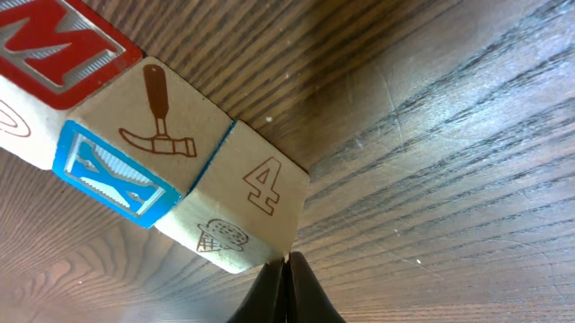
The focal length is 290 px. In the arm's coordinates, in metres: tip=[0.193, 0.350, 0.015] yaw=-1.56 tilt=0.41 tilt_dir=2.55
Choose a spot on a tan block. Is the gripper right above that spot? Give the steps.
Tan block: pixel (232, 221)
Where the gripper would land: (300, 207)
Gap right in the image ≈ -0.014 m
Gap up in the image ≈ 0.025 m, after correcting for the viewing angle (in raw pixels, the point is below the landing spot)
Image right, in the arm's axes = (cos(yaw), sin(yaw)) = (cos(-1.56), sin(-1.56)) = (0.011, -1.000)
Image up, in the arm's axes = (-sin(yaw), cos(yaw)) = (1.000, 0.011)
Move = gap right × image right + gap up × image up = -0.014 × (0.011, -1.000) + 0.025 × (1.000, 0.011) = (0.025, 0.014) m
Goal = tip + move = (0.193, 0.350) + (0.025, 0.014) = (0.218, 0.364) m
Length of the move = √(0.025² + 0.014²) = 0.029 m
Lined up (within 0.02 m)? 0.029 ≥ 0.02, so no
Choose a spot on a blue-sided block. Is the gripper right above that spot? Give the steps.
Blue-sided block: pixel (92, 165)
Where the gripper would land: (300, 207)
Gap right in the image ≈ -0.048 m
Gap up in the image ≈ 0.041 m
Image right, in the arm's axes = (cos(yaw), sin(yaw)) = (cos(-1.56), sin(-1.56)) = (0.011, -1.000)
Image up, in the arm's axes = (-sin(yaw), cos(yaw)) = (1.000, 0.011)
Move = gap right × image right + gap up × image up = -0.048 × (0.011, -1.000) + 0.041 × (1.000, 0.011) = (0.040, 0.048) m
Goal = tip + move = (0.193, 0.350) + (0.040, 0.048) = (0.233, 0.398) m
Length of the move = √(0.040² + 0.048²) = 0.062 m
Lined up (within 0.02 m)? 0.062 ≥ 0.02, so no
